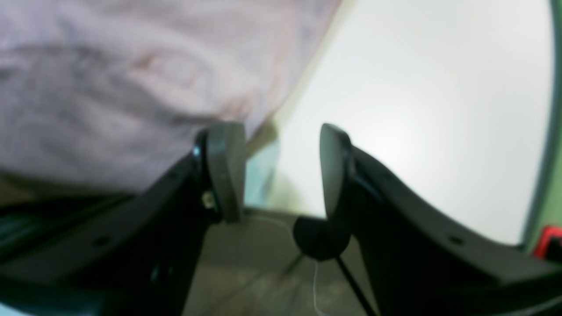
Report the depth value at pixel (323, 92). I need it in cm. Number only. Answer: 15.7
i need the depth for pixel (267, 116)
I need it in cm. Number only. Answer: 15.2
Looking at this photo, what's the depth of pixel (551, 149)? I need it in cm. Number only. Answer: 17.5
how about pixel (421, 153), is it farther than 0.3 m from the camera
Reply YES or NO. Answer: NO
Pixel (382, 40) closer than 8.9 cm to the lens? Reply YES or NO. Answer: NO
